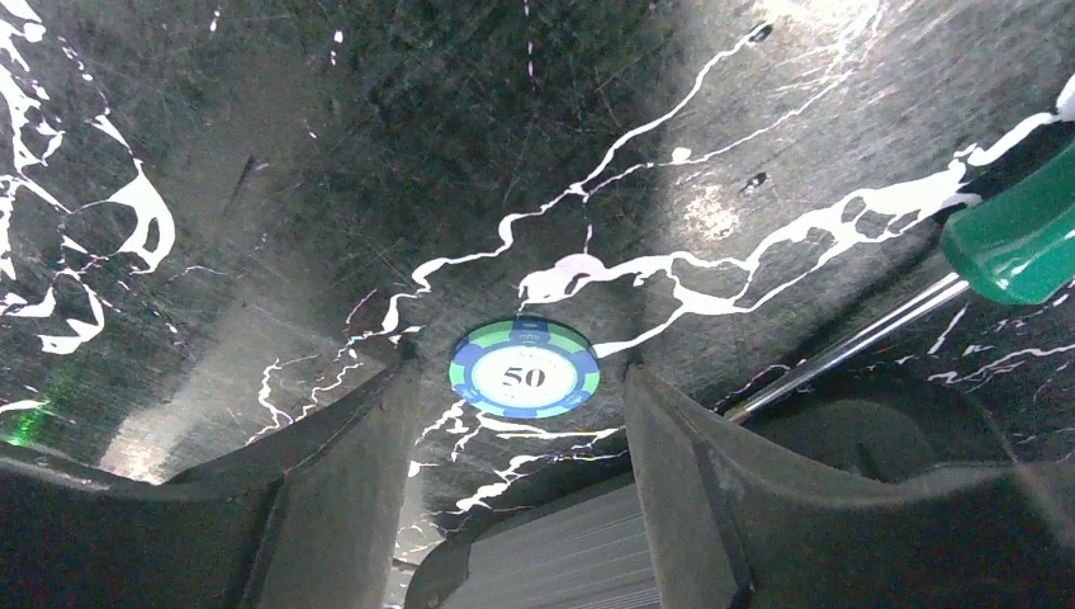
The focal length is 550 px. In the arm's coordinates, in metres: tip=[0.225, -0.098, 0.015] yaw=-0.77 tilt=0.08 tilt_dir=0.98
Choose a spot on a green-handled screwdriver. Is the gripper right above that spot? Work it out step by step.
Green-handled screwdriver: at (1009, 235)
Going straight down, the gripper lands at: (518, 374)
Offset right in the picture: about 0.086 m
Offset up in the picture: about 0.061 m
Picture right, in the arm's axes = (cos(yaw), sin(yaw)) = (cos(-0.77), sin(-0.77)) = (0.718, -0.696)
Picture up, in the arm's axes = (-sin(yaw), cos(yaw)) = (0.696, 0.718)
Move = offset right * picture right + offset up * picture up = 0.086 * (0.718, -0.696) + 0.061 * (0.696, 0.718) = (0.104, -0.016) m
Goal = tip + move = (0.225, -0.098) + (0.104, -0.016) = (0.329, -0.114) m
Length of the move = sqrt(0.104^2 + (-0.016)^2) = 0.105 m
Lined up (within 0.02 m)? 0.105 >= 0.02, so no
